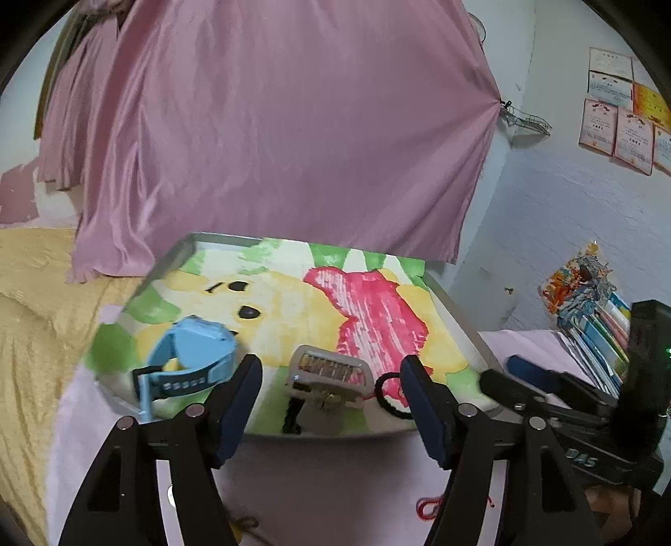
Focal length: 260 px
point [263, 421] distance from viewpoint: 159mm.
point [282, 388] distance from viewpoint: 186mm.
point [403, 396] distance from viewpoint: 207mm.
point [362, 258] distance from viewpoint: 355mm.
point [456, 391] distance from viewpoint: 221mm.
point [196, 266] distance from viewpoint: 281mm.
